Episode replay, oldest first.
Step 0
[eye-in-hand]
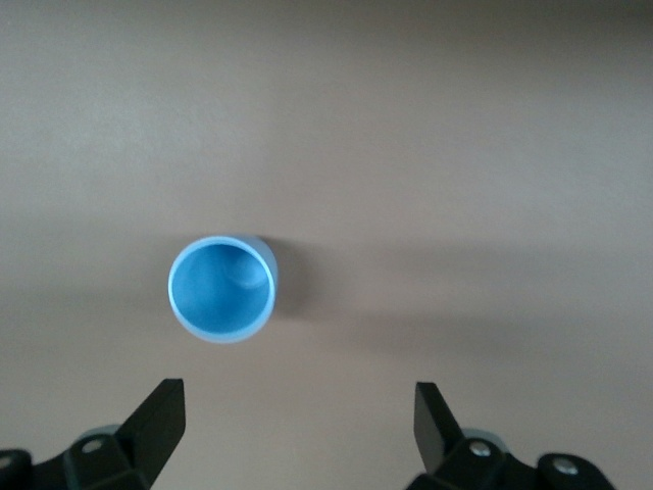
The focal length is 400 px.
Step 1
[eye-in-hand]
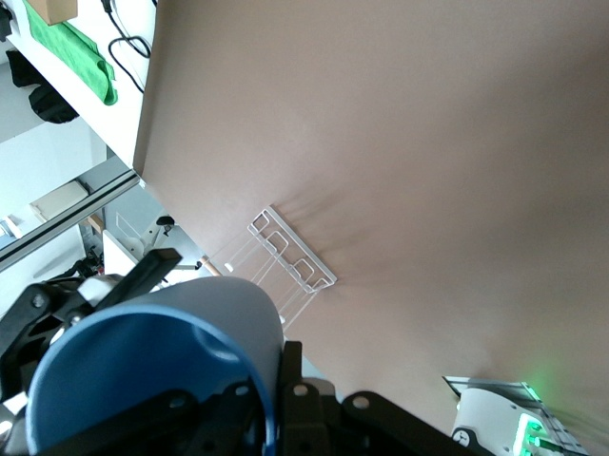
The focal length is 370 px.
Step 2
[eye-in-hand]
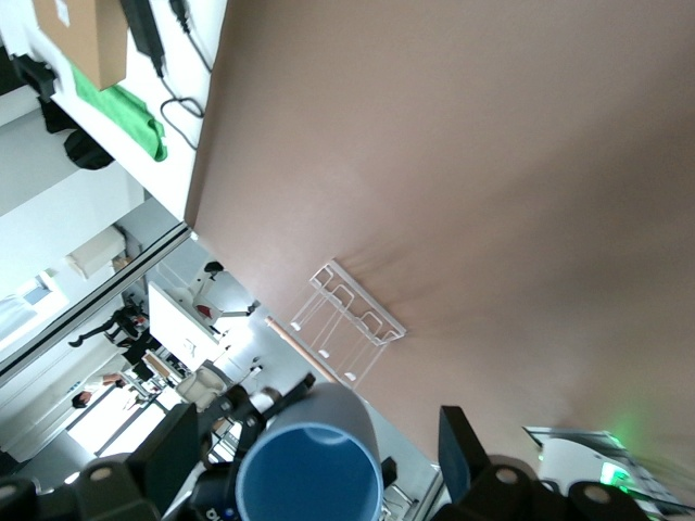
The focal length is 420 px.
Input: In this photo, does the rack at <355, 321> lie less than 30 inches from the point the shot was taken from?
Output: no
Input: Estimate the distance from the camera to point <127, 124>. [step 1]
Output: 40.1 inches
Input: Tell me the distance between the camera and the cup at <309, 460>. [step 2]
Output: 10.3 inches
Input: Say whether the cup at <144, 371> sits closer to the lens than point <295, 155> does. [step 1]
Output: yes
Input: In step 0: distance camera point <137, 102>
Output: 14.7 inches
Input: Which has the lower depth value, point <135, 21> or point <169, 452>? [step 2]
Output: point <169, 452>
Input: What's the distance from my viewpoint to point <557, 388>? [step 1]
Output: 24.1 inches
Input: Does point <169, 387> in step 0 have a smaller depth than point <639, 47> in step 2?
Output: yes
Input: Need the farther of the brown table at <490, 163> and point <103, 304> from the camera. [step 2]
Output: point <103, 304>
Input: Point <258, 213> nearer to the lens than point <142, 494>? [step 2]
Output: no
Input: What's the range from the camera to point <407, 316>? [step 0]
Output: 16.0 inches
